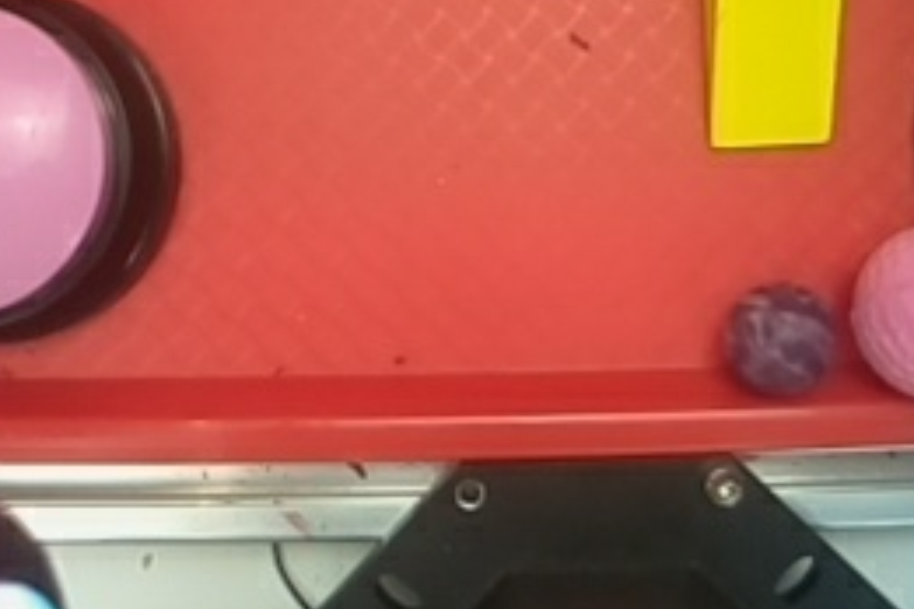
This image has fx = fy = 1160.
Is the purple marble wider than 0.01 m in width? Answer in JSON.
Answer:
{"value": true}
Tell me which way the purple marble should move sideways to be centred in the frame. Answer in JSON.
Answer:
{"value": "left"}
